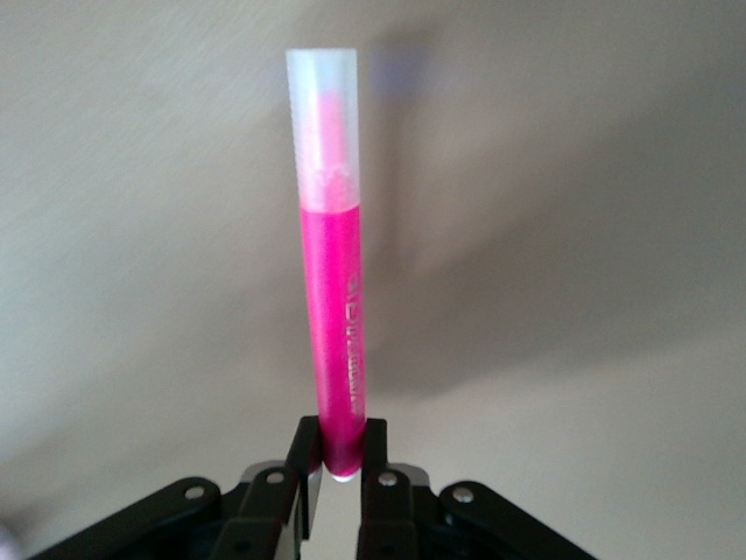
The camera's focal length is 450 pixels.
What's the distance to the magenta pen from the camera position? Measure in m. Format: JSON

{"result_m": 0.115}

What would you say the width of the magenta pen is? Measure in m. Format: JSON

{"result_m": 0.015}

